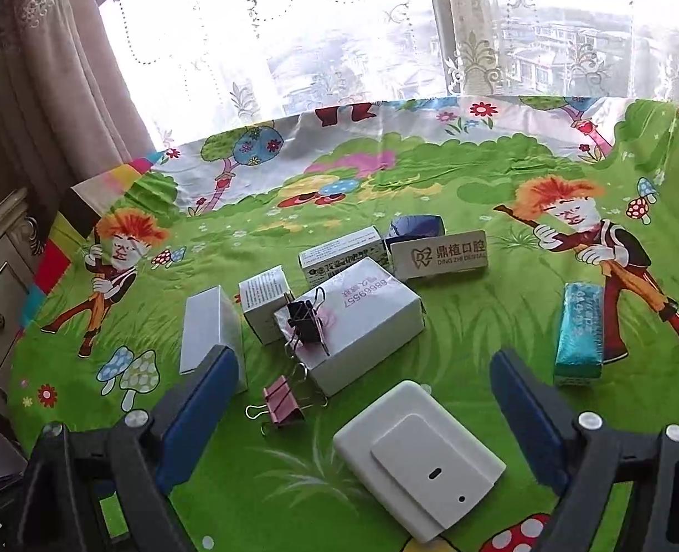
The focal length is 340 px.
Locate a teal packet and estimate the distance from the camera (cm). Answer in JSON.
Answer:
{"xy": [580, 333], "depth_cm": 17.0}

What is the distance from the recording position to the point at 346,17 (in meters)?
0.463

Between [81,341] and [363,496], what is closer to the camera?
[363,496]

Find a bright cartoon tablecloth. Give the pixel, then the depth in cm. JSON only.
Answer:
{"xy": [470, 352], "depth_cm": 21.8}

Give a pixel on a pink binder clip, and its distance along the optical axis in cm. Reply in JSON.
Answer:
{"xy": [284, 407], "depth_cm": 20.0}

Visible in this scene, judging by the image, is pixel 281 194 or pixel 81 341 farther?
pixel 281 194

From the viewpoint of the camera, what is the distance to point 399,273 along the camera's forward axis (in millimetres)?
271

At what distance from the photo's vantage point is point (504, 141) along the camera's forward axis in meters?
0.412

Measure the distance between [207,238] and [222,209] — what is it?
8.1 centimetres

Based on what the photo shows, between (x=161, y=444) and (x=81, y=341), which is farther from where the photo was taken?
(x=81, y=341)

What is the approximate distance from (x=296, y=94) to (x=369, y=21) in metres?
0.191

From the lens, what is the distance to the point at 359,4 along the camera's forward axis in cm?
44.6

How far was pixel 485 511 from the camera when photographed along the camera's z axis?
0.456 ft

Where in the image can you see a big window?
(348, 36)

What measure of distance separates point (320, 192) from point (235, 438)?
33.2 cm

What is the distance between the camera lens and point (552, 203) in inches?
12.19

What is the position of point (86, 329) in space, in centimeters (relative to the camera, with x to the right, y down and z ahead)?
(-33.2, 7.6, 35.1)

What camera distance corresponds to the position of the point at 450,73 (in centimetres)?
50.5

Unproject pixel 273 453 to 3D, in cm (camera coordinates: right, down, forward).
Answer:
(-4.5, 11.7, 20.1)

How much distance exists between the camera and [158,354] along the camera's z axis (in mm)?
291

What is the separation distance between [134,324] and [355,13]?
1.903 ft
